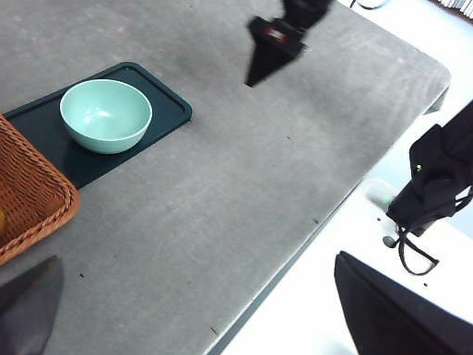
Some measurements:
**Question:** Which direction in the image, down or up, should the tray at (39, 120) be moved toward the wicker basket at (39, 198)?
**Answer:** down

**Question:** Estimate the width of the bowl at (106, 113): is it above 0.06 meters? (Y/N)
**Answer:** Y

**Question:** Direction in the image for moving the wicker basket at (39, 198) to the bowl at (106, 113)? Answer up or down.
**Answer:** up

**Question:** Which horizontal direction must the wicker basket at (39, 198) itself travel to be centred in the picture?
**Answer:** right

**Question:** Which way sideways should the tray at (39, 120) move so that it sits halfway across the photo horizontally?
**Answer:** right

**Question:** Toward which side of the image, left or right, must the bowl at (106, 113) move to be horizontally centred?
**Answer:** right

